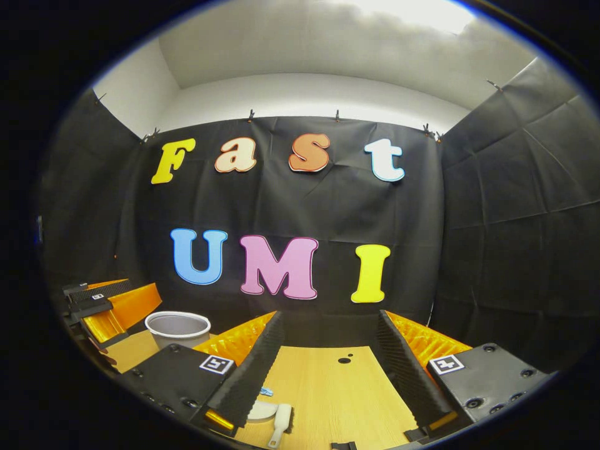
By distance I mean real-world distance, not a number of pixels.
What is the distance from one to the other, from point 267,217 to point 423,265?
0.787 metres

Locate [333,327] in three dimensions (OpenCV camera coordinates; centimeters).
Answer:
(13.8, 53.3, 79.8)

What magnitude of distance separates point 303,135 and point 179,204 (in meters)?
0.829

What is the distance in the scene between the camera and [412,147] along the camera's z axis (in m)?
0.981

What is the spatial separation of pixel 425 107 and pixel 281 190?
6.403 feet

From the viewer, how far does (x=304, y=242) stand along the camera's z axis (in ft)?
2.906

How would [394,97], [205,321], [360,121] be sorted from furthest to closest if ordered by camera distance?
[394,97] > [360,121] > [205,321]

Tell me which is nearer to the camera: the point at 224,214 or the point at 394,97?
the point at 224,214

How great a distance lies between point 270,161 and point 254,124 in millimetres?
387

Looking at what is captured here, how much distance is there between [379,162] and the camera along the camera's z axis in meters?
0.956

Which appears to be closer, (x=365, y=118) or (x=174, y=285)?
(x=174, y=285)

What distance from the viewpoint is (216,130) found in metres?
1.111

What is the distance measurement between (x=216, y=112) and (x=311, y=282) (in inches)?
65.52

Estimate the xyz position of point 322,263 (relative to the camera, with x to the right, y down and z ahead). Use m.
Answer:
(0.096, 0.193, 0.864)

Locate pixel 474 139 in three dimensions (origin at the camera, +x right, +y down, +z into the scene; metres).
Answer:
(0.822, -0.496, 0.605)

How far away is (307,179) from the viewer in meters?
0.967

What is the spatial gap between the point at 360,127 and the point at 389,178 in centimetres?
45.3

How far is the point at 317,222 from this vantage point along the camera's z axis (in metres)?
0.906

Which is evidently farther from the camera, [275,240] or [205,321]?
[275,240]

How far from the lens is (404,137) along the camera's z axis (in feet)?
3.332

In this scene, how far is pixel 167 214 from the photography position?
0.962m

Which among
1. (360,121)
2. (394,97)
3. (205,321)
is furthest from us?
(394,97)

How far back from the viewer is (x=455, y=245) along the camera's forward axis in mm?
692
